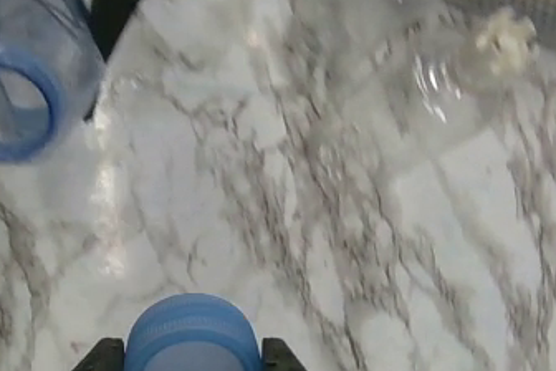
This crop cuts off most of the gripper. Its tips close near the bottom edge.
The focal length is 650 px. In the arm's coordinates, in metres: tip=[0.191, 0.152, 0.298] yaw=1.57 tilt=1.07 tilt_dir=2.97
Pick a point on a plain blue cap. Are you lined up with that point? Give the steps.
Plain blue cap: at (192, 356)
Going straight down, the gripper lands at: (194, 356)
Error right in the image ≈ -0.003 m
Error up in the image ≈ -0.001 m
Image right, in the arm's axes = (cos(yaw), sin(yaw)) = (cos(1.57), sin(1.57)) = (0.001, 1.000)
Image up, in the arm's axes = (-sin(yaw), cos(yaw)) = (-1.000, 0.001)
Move = error right × image right + error up × image up = -0.003 × (0.001, 1.000) + (-0.001) × (-1.000, 0.001) = (0.001, -0.003) m
Goal = tip + move = (0.191, 0.152) + (0.001, -0.003) = (0.192, 0.149) m
Distance to move = √(0.001² + (-0.003)²) = 0.003 m
Lined up (within 0.02 m)? 0.003 < 0.02, so yes
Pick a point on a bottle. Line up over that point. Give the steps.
Bottle: at (27, 60)
Going straight down, the gripper lands at: (194, 356)
Error right in the image ≈ -0.039 m
Error up in the image ≈ 0.081 m
Image right, in the arm's axes = (cos(yaw), sin(yaw)) = (cos(1.57), sin(1.57)) = (0.001, 1.000)
Image up, in the arm's axes = (-sin(yaw), cos(yaw)) = (-1.000, 0.001)
Move = error right × image right + error up × image up = -0.039 × (0.001, 1.000) + 0.081 × (-1.000, 0.001) = (-0.081, -0.039) m
Goal = tip + move = (0.191, 0.152) + (-0.081, -0.039) = (0.110, 0.113) m
Distance to move = √((-0.081)² + (-0.039)²) = 0.090 m
Already lined up (within 0.02 m)? 0.090 ≥ 0.02, so no
